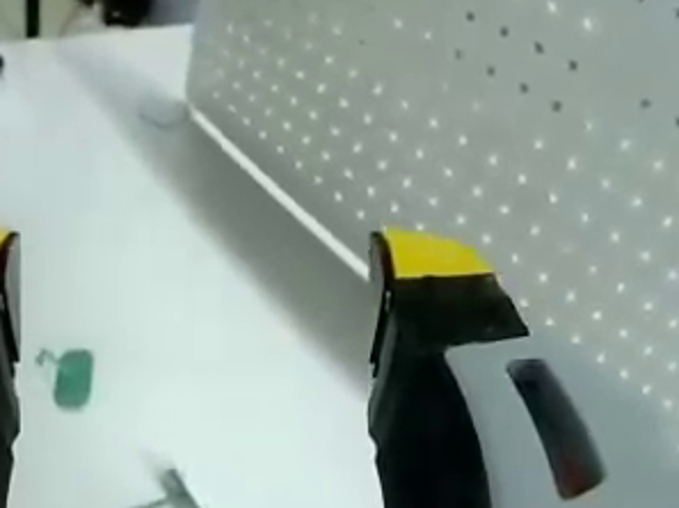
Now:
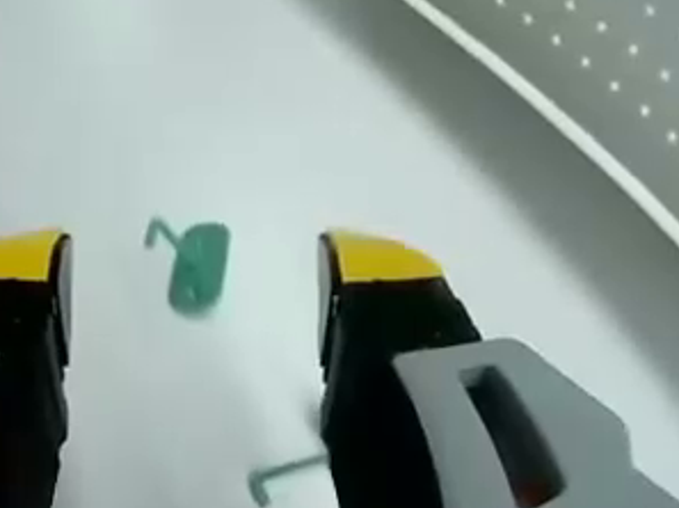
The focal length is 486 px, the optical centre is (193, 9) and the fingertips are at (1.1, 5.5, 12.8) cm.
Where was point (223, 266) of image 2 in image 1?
[90, 380]
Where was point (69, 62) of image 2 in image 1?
out of view
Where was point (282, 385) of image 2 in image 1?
[136, 457]
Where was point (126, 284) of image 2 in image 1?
[24, 388]
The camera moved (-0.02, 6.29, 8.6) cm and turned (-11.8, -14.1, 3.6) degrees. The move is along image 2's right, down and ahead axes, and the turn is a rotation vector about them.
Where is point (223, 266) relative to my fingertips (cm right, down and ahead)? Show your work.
Same point in image 1: (90, 380)
Lens distortion: too large to triangulate
Depth ≈ 18.2 cm
Right of the camera ≈ 1.2 cm
Down from the camera ≈ 10.7 cm
From the fingertips = (right, down, depth) - fingertips = (1.2, 10.7, 18.2) - (1.1, 5.5, 12.8) = (0.1, 5.2, 5.4) cm
Would closing now pinch that exact spot? no
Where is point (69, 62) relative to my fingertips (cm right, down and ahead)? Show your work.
Same point in image 1: out of view, so can't triangulate
Depth ≈ 31.7 cm
Right of the camera ≈ -8.3 cm
Down from the camera ≈ 3.6 cm
From the fingertips = (right, down, depth) - fingertips = (-8.3, 3.6, 31.7) - (1.1, 5.5, 12.8) = (-9.4, -1.9, 18.9) cm
Would closing now pinch that exact spot? no
